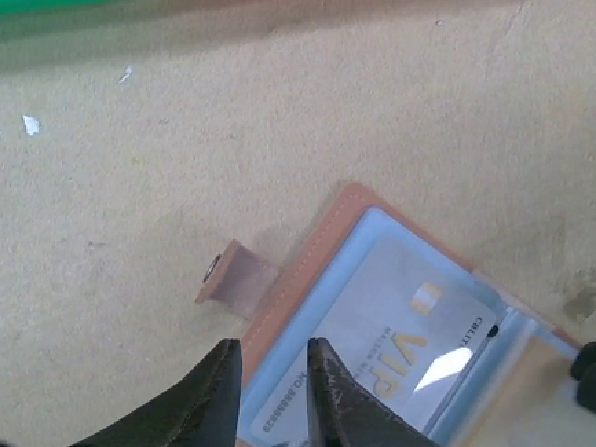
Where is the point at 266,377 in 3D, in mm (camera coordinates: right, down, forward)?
(-11, 54, 186)

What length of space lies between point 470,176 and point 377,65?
2.15 inches

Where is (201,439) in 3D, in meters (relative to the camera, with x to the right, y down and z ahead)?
(-0.016, 0.035, 0.084)

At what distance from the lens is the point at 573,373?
0.567 ft

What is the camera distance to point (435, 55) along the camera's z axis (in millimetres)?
205

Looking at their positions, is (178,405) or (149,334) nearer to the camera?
(178,405)

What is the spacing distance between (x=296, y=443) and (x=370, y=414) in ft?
0.354

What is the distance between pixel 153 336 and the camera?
0.190 metres

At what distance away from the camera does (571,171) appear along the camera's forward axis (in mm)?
211

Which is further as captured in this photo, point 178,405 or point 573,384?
point 573,384

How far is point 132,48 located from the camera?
0.630 ft

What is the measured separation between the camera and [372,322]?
7.51 inches

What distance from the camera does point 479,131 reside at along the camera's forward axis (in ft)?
0.677

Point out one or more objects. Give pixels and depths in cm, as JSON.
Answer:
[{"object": "pale card marked VIP", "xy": [386, 356], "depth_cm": 19.0}]

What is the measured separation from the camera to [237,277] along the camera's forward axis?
0.194 m

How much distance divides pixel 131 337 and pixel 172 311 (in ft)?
0.057

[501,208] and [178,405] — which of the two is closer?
[178,405]

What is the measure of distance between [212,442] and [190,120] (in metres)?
0.127
